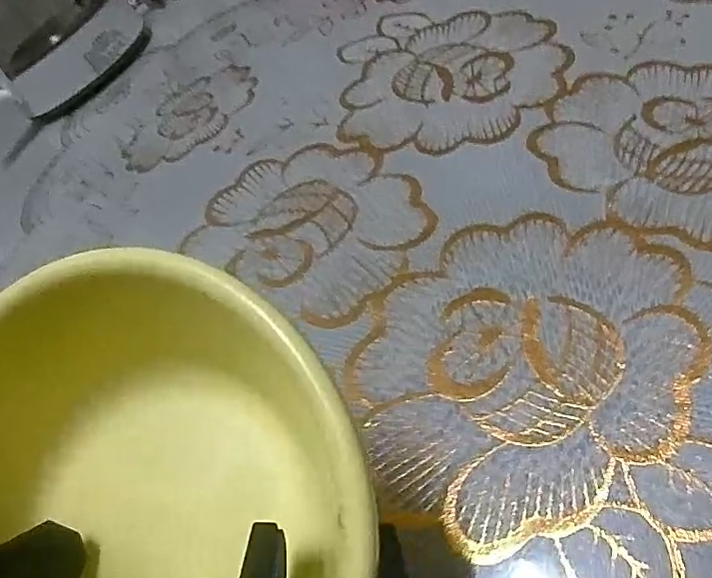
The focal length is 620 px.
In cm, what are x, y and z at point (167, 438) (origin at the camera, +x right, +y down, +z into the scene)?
(-4.7, 3.7, 14.4)

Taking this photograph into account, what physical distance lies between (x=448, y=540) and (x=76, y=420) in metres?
0.103

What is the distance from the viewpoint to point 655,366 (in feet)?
0.519

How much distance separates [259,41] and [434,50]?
14.0 cm

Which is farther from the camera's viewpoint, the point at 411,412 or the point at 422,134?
the point at 422,134

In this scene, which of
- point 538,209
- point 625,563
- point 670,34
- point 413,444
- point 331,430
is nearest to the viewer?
point 331,430

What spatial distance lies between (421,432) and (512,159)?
4.52 inches

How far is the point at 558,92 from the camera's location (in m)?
0.244

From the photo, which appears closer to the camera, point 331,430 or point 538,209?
point 331,430

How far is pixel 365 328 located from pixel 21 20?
415 mm

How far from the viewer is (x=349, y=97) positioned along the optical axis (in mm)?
296

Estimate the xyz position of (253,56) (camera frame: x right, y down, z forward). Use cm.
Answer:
(-6.3, -15.0, 37.0)

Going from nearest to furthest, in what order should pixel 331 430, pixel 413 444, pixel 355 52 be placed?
pixel 331 430
pixel 413 444
pixel 355 52

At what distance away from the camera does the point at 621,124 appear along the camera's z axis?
219 millimetres

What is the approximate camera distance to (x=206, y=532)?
0.446ft

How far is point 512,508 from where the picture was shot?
0.492 feet

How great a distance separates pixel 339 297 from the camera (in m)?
0.217

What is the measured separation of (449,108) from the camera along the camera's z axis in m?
0.261

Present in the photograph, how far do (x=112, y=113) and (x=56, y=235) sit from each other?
0.402 ft

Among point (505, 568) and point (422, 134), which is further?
point (422, 134)

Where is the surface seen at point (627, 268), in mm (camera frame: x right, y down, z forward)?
(85, -9, 181)

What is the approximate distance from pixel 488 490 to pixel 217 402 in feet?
0.246

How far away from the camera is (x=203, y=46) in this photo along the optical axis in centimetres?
41.5
